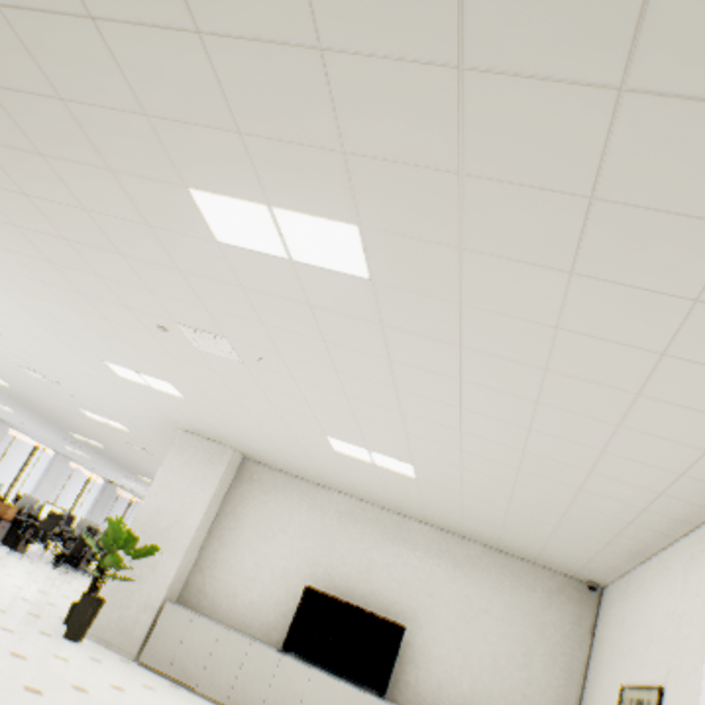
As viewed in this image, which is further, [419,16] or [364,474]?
[364,474]

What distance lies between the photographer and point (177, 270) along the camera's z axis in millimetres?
4335

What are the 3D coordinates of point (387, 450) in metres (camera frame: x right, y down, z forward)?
(0.36, 0.97, 6.43)

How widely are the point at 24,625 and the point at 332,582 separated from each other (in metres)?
3.84

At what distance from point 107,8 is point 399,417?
379 cm

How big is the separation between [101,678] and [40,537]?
9.14 metres

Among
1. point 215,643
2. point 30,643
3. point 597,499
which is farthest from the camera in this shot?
point 215,643

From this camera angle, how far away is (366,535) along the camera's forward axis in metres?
9.18

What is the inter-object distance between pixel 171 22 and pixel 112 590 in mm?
8499

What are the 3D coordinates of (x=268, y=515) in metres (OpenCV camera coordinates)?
(-1.25, 2.38, 9.52)

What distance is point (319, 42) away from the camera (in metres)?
2.09

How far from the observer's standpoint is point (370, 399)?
17.2 feet

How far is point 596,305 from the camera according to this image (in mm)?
2865

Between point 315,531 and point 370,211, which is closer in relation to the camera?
point 370,211

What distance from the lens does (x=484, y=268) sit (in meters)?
2.93

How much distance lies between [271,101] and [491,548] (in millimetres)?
7708

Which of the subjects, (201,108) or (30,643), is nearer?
(201,108)

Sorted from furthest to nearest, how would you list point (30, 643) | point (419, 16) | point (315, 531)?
point (315, 531) > point (30, 643) > point (419, 16)

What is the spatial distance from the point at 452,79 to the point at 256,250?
1.86 meters

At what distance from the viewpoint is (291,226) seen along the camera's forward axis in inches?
128

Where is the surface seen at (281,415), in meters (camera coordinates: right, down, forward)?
(-0.76, 0.65, 6.78)

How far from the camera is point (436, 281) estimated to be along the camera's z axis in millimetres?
3199

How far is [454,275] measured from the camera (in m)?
3.09
